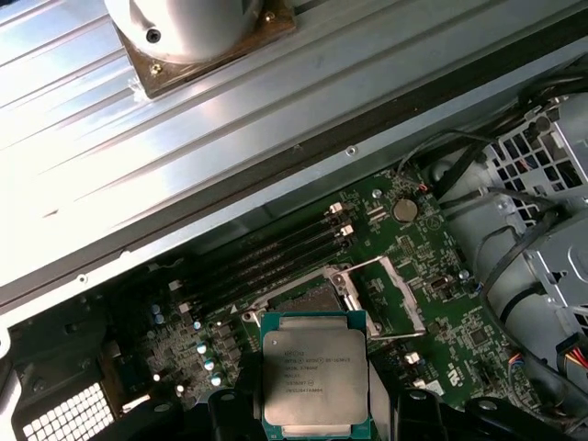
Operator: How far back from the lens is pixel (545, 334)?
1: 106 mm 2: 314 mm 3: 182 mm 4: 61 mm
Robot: 2: 314 mm
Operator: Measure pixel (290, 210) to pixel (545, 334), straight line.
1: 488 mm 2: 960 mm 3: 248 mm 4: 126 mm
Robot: 3: 248 mm
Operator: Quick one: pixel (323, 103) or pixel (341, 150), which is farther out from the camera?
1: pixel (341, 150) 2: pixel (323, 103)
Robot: 2: pixel (323, 103)
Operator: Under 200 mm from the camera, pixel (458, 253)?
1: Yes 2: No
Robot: 2: No
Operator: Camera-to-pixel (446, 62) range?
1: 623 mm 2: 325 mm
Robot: 2: 325 mm
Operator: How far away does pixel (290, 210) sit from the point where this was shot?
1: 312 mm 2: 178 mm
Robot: 1: 312 mm
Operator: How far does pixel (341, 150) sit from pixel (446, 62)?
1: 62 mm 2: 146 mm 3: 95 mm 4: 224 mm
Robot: 4: 224 mm
